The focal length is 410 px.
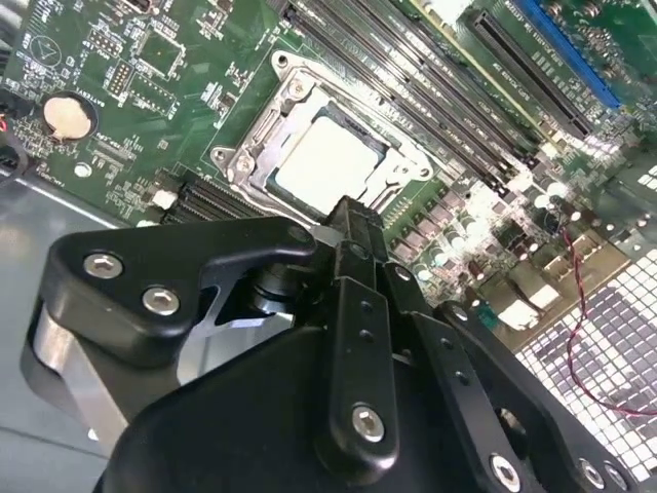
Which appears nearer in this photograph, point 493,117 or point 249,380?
point 249,380

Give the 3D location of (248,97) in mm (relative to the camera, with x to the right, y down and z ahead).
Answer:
(-38, -71, 197)

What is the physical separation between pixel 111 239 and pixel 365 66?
6.01 inches

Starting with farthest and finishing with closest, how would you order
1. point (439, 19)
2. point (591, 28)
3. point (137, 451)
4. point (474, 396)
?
1. point (439, 19)
2. point (591, 28)
3. point (474, 396)
4. point (137, 451)

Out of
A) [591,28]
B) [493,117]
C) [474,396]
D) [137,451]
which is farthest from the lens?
[493,117]

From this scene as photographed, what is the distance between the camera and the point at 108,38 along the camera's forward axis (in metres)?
0.178

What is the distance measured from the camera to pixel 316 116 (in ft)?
0.654

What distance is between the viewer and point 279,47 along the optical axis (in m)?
0.186

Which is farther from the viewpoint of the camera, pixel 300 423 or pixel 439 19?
pixel 439 19

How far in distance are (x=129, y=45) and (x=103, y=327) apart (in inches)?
6.33

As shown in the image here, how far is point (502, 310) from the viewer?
25.1 cm

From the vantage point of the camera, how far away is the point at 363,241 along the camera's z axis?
13.6cm

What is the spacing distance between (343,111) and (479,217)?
108 millimetres

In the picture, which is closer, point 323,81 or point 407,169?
point 323,81

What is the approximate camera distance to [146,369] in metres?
0.071

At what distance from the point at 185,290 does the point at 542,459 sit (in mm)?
83

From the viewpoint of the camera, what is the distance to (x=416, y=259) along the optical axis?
0.258 metres

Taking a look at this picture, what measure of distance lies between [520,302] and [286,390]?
0.215 m

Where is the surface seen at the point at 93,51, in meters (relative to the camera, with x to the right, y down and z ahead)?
(-0.105, -0.086, 0.181)

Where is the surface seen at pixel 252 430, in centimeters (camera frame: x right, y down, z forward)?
(-1.1, 2.9, 6.2)

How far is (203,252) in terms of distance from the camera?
9.0 centimetres

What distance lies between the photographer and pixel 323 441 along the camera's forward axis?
0.062 metres

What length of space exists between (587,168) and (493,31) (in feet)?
0.348
